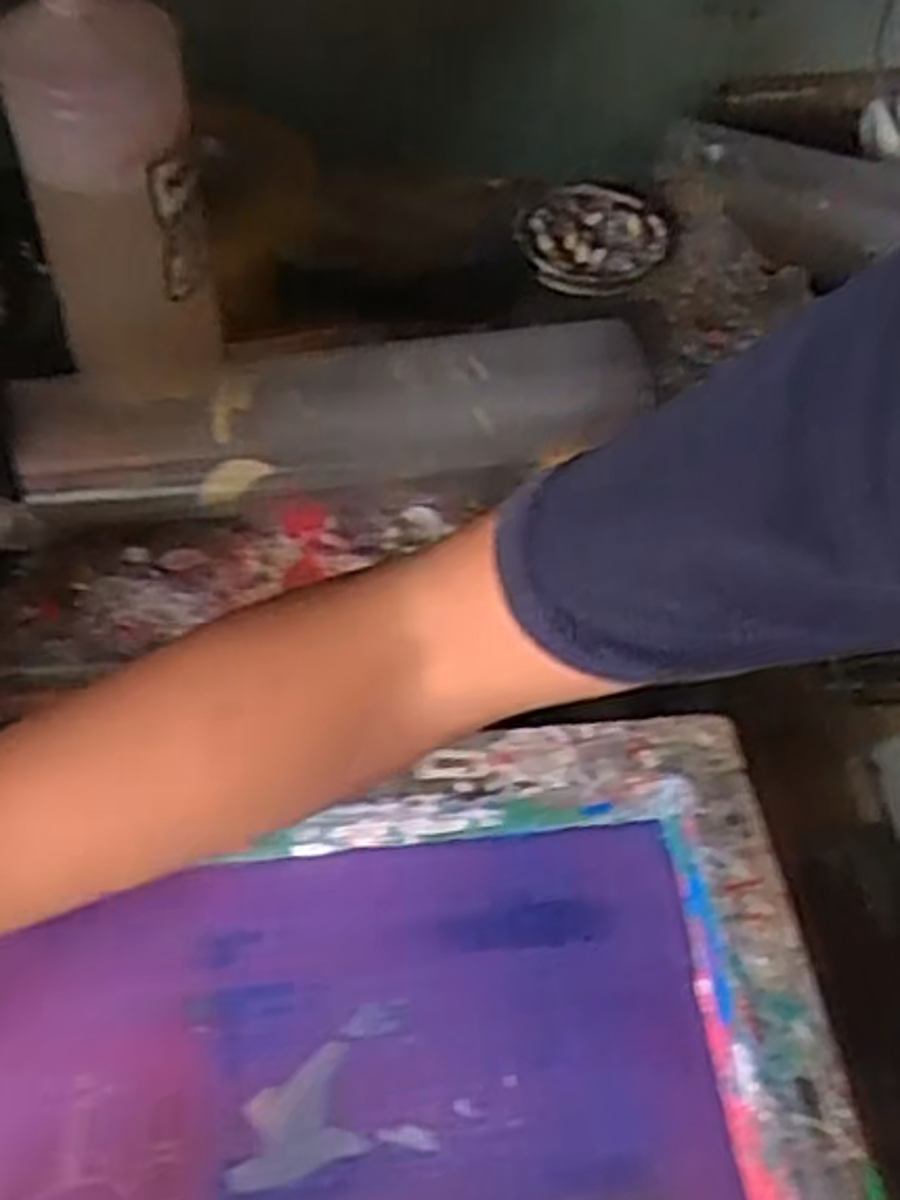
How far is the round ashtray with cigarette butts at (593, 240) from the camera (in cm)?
76.5
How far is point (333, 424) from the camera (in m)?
0.577
